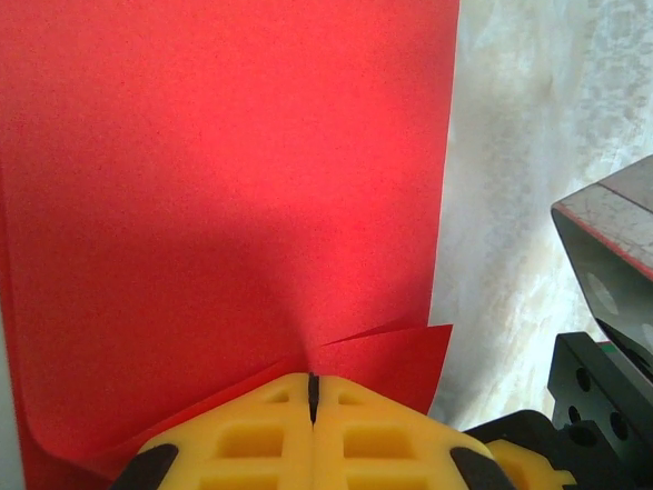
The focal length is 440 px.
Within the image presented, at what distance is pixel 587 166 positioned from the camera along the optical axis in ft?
0.808

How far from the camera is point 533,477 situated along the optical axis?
0.345 feet

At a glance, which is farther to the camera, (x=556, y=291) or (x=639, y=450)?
(x=556, y=291)

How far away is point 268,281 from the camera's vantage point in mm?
82

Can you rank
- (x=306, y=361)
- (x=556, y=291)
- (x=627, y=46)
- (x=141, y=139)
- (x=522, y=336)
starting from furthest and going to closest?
(x=627, y=46)
(x=556, y=291)
(x=522, y=336)
(x=306, y=361)
(x=141, y=139)

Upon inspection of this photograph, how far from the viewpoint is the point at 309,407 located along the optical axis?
0.076 m

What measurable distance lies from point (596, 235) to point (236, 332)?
67 mm

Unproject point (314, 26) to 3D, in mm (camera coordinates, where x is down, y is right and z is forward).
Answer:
(-40, -2, 79)

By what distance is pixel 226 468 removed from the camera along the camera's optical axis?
5.8 centimetres

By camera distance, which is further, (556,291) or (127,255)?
(556,291)

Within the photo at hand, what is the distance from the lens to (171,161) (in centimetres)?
6.3

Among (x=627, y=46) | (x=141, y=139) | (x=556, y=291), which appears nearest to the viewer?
(x=141, y=139)

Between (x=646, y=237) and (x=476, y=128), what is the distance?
0.244ft

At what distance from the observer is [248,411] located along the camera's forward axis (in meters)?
0.074

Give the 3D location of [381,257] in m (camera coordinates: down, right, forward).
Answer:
(0.003, 0.013, 0.107)

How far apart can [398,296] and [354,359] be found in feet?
0.069

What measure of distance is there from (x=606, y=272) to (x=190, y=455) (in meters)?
0.081

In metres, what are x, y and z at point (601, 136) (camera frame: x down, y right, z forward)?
(-0.063, 0.159, 0.257)

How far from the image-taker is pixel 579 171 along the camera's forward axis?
235 mm

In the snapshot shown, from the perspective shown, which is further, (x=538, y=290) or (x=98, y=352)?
(x=538, y=290)

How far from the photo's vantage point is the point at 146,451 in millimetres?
62

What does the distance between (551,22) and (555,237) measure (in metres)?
0.099
